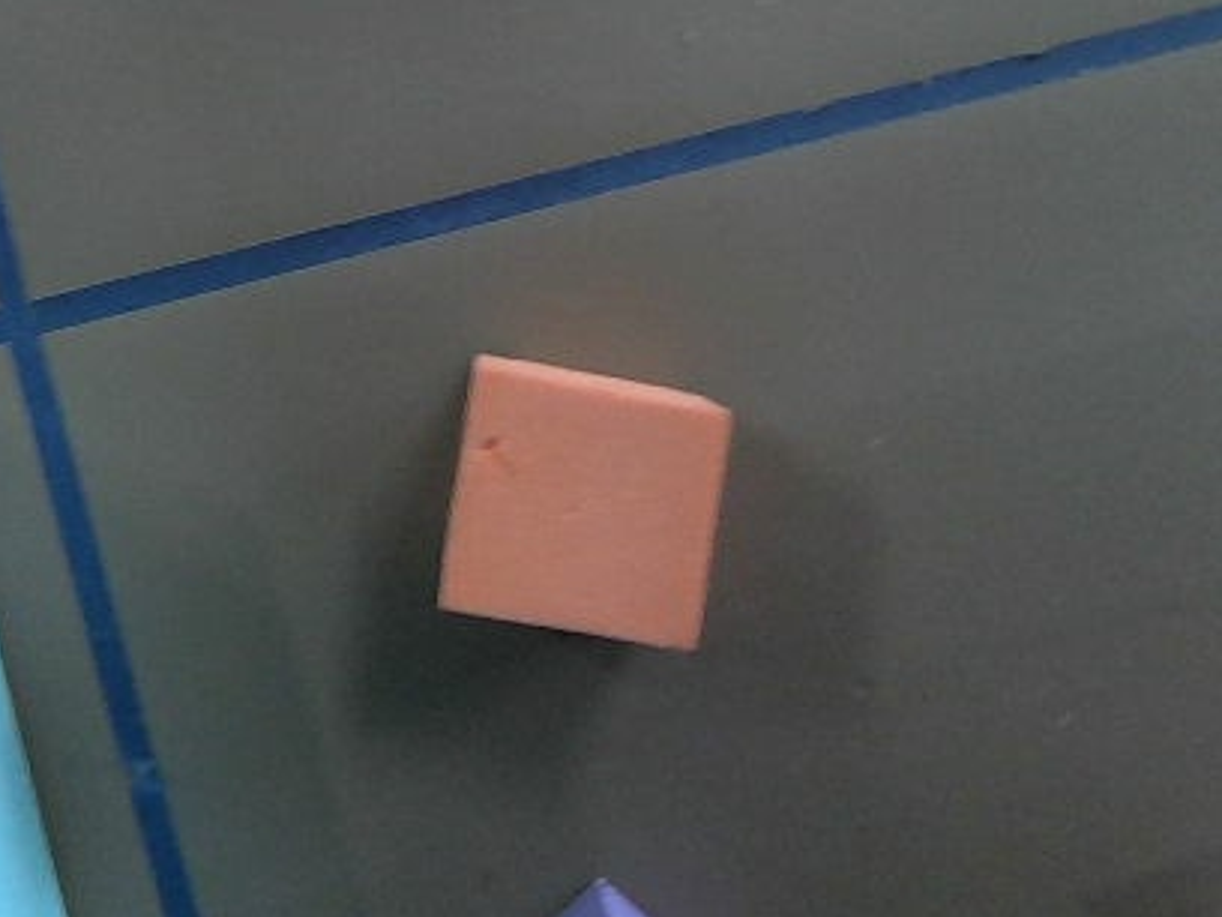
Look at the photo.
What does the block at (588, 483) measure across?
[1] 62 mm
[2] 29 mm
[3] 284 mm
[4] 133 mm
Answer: [1] 62 mm
